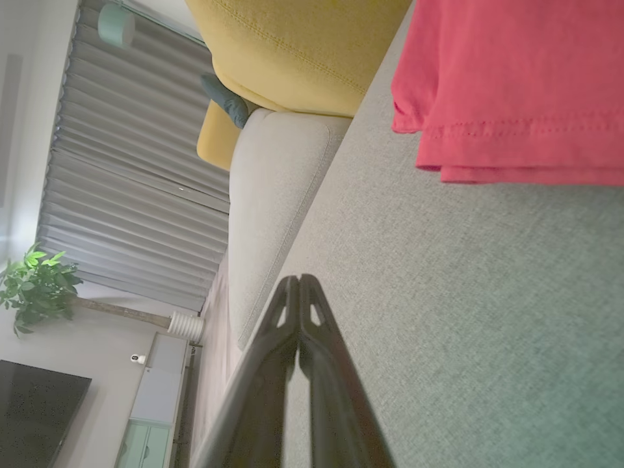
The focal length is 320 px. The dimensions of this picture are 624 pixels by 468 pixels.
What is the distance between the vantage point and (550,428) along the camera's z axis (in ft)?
0.359

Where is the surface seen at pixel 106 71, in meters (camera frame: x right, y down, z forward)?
(-2.013, -1.590, 3.118)

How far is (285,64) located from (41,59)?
3.731 metres

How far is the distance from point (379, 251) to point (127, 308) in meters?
3.802

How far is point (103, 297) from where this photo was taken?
358.7cm

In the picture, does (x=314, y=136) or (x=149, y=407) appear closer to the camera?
(x=314, y=136)

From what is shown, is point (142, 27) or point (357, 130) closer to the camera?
point (357, 130)

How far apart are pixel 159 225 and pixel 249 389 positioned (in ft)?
13.390

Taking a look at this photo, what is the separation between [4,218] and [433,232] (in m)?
4.611

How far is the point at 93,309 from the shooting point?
313.5cm

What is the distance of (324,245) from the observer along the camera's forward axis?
312 mm

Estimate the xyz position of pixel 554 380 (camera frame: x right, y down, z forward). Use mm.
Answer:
(88, 53, 113)

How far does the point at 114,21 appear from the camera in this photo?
2.516 m

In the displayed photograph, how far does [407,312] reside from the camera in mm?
182

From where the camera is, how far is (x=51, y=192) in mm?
3342

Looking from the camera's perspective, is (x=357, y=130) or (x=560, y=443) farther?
(x=357, y=130)

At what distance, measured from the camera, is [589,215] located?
123mm

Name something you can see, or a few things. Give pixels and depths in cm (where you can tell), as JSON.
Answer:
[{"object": "single point", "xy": [298, 281]}, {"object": "garment", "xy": [561, 85], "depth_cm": 10.9}]
